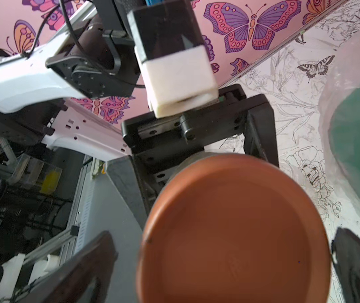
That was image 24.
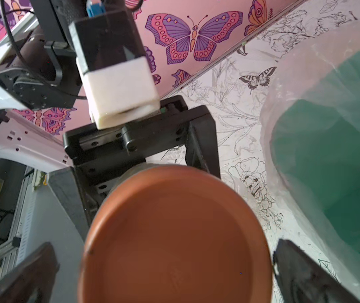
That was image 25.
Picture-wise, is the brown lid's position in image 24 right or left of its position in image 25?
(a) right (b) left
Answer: a
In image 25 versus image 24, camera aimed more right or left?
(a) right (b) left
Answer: a
